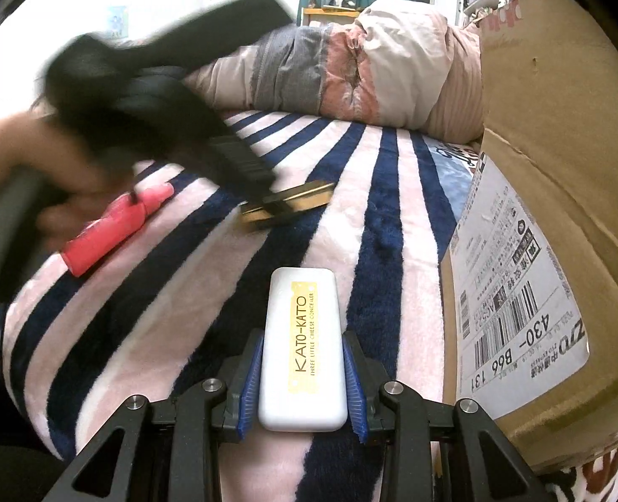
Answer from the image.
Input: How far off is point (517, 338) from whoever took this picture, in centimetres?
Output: 6.0
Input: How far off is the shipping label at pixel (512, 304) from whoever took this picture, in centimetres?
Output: 7.0
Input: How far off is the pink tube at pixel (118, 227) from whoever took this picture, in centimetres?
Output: 15.7
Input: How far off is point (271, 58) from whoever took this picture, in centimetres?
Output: 43.4
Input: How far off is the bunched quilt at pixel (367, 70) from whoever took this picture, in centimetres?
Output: 42.3
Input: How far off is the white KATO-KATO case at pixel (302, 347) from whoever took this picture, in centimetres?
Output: 10.3
